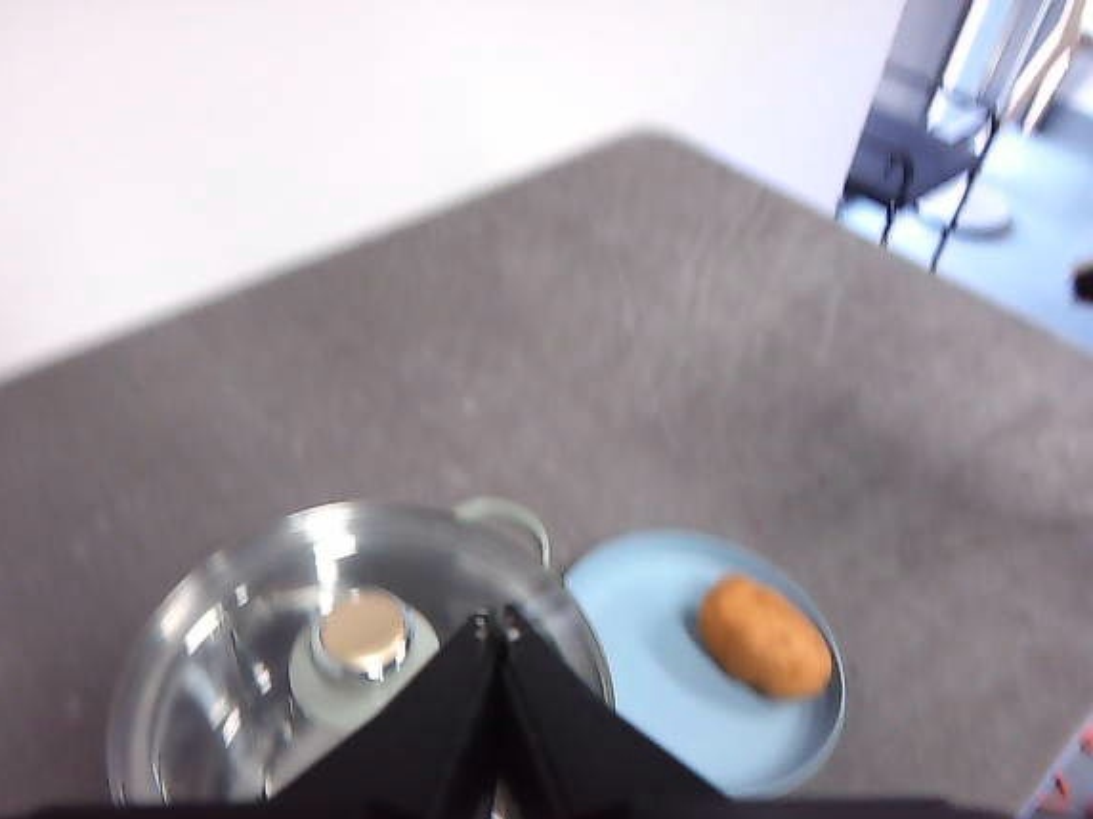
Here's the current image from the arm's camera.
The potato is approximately 66 mm in width.
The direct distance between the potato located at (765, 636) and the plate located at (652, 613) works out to 90 mm.
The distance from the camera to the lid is 475 mm.
